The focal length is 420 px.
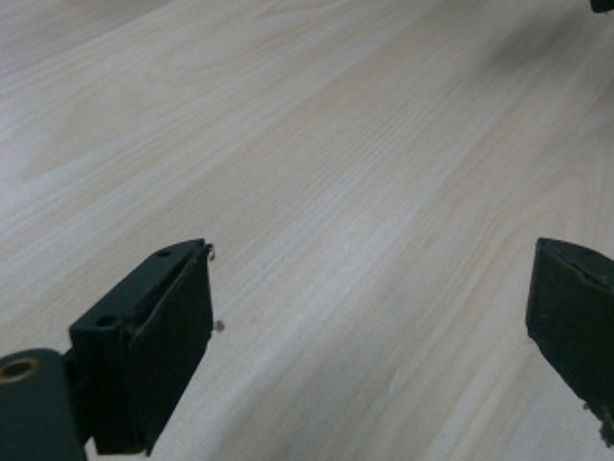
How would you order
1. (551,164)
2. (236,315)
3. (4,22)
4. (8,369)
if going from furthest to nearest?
(4,22), (551,164), (236,315), (8,369)

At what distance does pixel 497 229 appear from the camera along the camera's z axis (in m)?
0.168

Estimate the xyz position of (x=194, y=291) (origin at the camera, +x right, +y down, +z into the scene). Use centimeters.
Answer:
(-2.3, 1.2, 8.7)

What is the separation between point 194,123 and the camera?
0.652 ft

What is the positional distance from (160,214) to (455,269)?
11.8cm

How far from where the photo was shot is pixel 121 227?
165 mm

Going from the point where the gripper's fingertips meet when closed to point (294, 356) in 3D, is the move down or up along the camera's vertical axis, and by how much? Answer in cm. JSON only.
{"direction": "down", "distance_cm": 3.4}

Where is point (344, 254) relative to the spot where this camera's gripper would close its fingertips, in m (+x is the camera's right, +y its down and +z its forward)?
(-0.003, 0.002, 0.047)

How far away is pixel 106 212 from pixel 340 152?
0.100m

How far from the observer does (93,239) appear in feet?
0.529

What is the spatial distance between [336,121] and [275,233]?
7.1 cm

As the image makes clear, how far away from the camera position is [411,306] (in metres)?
0.148

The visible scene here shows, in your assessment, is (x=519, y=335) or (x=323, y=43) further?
(x=323, y=43)

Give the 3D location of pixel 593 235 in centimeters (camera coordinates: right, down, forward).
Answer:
(12.2, 0.2, 16.8)

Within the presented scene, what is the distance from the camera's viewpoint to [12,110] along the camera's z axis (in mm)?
200

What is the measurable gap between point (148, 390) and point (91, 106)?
0.175 meters

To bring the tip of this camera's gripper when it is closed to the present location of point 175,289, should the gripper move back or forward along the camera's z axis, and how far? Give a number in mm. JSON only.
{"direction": "back", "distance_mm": 33}

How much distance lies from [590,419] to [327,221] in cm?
11.3

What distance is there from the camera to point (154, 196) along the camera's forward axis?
0.173 meters

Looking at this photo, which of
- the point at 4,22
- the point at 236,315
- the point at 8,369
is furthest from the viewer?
the point at 4,22

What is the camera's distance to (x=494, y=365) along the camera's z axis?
13.6 cm

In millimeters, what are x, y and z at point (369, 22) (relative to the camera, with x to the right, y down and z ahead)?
(39, -129, 256)

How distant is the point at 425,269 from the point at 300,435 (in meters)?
0.074

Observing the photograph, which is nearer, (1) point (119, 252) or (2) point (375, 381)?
(2) point (375, 381)

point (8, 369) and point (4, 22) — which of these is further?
point (4, 22)

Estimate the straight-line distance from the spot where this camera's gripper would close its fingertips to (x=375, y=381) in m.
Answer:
0.046

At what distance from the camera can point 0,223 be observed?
164mm
